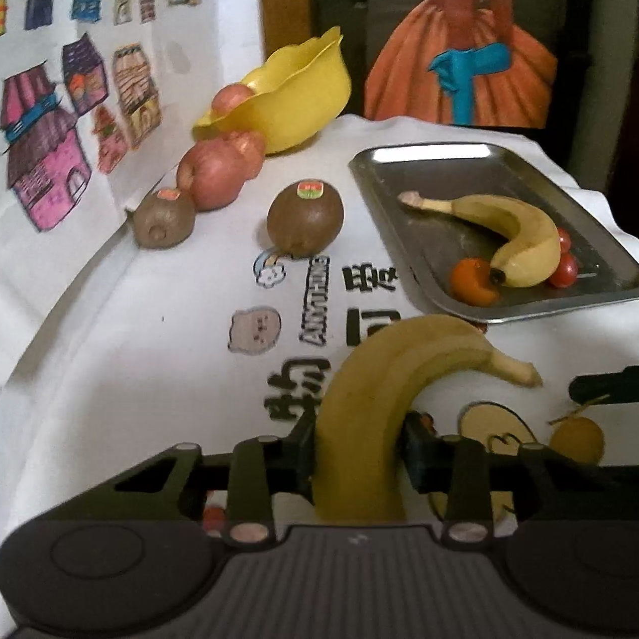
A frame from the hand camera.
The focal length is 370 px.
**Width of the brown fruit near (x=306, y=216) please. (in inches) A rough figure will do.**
Roughly 2 in

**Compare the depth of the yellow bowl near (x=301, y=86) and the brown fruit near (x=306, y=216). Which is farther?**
The yellow bowl

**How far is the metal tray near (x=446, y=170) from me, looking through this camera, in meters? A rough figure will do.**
Roughly 0.39 m

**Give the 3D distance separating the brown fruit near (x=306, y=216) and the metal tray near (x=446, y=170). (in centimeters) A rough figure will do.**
Roughly 23 cm

